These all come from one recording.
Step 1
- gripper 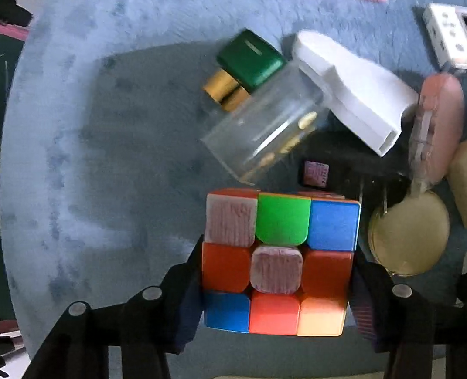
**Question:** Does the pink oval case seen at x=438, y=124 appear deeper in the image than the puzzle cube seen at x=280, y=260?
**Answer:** yes

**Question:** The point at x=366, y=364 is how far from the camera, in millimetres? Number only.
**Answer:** 137

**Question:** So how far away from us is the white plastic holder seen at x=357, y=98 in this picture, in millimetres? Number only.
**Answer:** 113

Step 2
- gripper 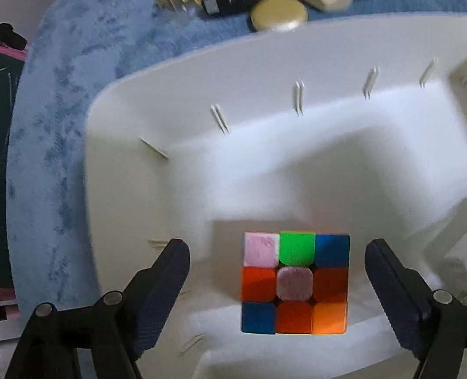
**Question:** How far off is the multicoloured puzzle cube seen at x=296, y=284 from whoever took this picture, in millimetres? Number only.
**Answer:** 123

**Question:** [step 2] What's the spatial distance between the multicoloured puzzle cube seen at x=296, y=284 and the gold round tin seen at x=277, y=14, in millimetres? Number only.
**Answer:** 220

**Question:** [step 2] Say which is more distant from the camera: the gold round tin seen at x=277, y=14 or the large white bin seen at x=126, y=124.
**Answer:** gold round tin

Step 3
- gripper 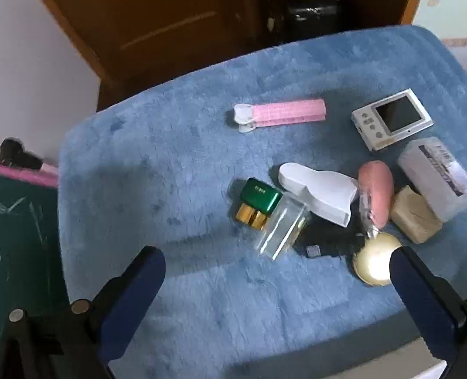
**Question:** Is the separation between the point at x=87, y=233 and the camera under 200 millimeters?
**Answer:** no

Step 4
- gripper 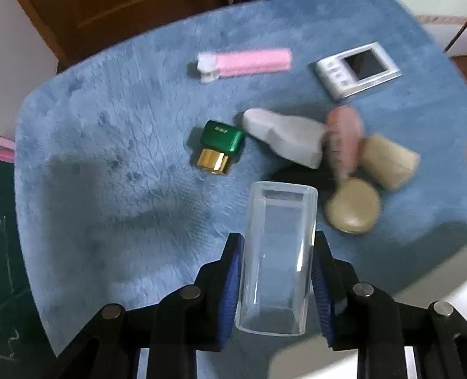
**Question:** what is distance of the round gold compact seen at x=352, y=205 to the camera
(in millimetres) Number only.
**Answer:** 226

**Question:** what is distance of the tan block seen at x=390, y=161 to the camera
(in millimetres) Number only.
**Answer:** 225

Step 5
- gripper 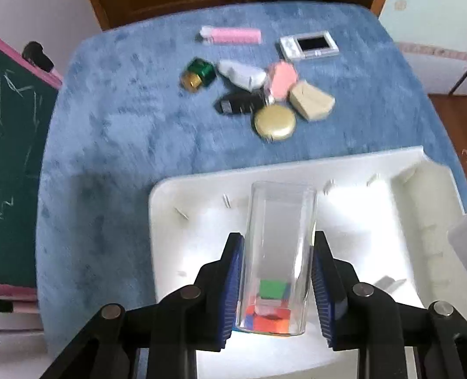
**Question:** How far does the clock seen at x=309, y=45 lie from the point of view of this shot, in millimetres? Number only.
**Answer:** 369

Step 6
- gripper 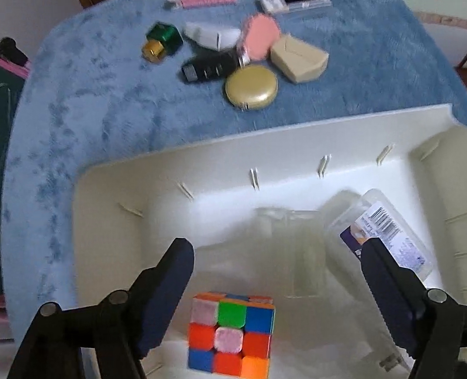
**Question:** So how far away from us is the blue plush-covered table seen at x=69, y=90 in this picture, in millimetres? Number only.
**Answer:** 305

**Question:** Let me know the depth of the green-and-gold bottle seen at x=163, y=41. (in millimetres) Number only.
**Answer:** 269

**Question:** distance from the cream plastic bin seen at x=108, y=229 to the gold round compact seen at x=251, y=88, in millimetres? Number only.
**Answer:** 182

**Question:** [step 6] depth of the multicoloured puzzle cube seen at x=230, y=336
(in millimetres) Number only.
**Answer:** 153

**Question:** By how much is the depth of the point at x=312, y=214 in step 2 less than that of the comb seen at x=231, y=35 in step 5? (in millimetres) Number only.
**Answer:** 210

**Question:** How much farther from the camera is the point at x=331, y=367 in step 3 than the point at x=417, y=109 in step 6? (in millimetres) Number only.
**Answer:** 66

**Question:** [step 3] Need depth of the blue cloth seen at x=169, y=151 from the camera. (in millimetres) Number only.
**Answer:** 320

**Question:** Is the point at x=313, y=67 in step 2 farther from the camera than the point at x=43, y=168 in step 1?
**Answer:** no

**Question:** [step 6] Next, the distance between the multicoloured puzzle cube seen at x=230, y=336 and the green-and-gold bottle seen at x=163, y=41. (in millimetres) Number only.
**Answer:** 297

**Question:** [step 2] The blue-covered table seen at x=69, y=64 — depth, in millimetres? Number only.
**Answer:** 265

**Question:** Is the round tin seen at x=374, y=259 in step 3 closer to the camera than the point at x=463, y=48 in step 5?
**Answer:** yes

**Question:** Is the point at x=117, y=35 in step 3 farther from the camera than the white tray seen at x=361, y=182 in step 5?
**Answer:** yes

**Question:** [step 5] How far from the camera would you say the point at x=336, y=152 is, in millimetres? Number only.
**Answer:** 326

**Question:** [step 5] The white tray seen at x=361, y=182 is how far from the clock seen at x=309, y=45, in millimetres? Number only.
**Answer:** 236

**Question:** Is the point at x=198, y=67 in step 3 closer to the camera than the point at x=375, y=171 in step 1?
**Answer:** no

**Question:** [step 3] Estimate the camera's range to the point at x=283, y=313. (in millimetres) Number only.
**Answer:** 239

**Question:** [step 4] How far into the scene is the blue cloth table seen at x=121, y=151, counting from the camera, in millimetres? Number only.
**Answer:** 269

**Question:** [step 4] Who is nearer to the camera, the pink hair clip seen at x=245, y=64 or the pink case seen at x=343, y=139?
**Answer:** pink case

